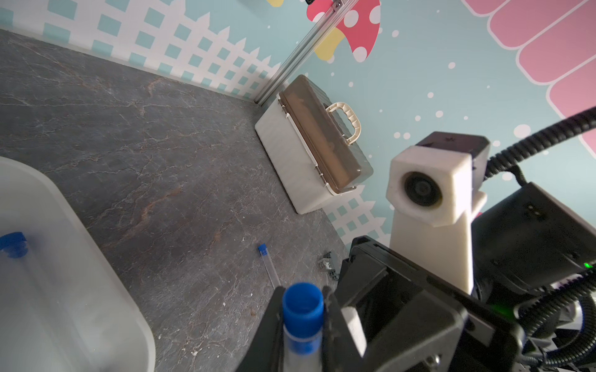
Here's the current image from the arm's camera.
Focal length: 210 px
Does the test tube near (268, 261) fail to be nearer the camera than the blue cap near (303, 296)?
yes

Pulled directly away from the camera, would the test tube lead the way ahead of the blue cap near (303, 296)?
yes

